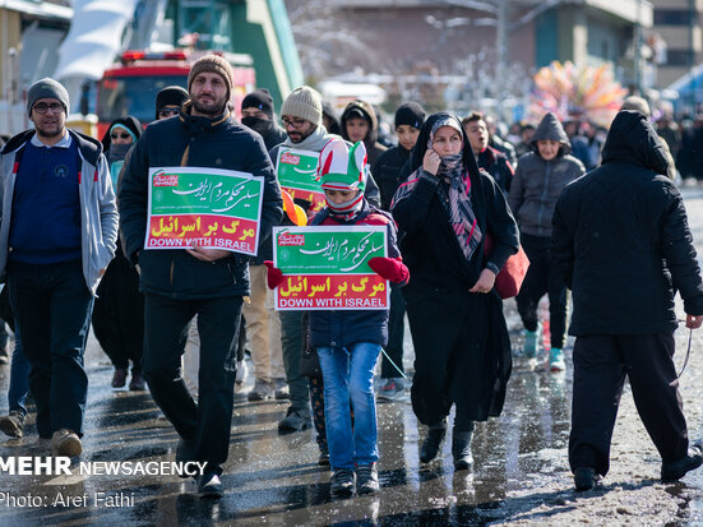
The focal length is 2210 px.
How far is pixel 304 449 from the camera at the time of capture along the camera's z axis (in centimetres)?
1232

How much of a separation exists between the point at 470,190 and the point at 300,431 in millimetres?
2408

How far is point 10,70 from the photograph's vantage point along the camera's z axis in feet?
118

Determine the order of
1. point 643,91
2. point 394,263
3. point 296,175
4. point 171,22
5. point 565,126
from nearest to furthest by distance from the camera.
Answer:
point 394,263, point 296,175, point 565,126, point 171,22, point 643,91

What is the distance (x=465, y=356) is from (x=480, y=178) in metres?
0.92

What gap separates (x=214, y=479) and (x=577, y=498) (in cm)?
172

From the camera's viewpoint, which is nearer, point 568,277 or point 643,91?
point 568,277

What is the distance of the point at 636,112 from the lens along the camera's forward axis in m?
10.8

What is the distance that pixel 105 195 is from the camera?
1211cm

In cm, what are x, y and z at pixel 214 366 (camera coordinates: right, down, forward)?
(-64, 49, 1044)

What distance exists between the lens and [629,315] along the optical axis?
1051 cm

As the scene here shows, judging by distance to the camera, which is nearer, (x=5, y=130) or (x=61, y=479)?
(x=61, y=479)

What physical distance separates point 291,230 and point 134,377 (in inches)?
201

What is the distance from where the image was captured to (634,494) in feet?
34.3

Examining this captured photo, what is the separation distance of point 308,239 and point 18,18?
1492 inches

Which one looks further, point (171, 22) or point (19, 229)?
point (171, 22)

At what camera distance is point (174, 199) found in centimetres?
1046

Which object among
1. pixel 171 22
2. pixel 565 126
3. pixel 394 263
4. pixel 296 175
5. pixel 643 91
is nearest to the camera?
pixel 394 263

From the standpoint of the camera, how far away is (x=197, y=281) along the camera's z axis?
407 inches

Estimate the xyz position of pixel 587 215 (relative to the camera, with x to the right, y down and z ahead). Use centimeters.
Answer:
(114, -23, 1068)

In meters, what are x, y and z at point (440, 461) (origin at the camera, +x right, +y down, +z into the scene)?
(0.47, 1.05, 11.74)

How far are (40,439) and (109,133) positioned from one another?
358 centimetres

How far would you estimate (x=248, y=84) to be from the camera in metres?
39.0
